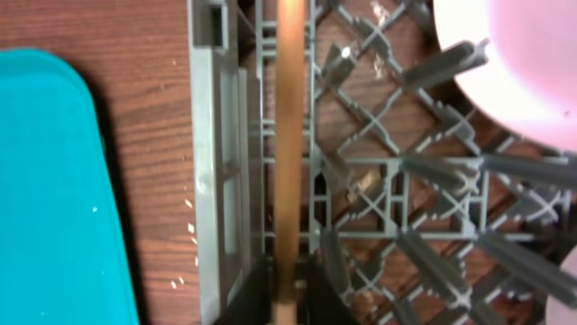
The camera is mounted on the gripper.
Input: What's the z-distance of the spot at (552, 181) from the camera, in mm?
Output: around 141 mm
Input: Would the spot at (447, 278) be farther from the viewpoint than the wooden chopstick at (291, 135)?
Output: yes
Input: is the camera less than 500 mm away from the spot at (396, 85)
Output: yes
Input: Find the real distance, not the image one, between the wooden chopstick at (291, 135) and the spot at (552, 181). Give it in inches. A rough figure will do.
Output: around 6 in
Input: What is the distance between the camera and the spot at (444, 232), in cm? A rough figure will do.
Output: around 20 cm
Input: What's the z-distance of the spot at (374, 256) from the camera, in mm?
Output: around 207 mm
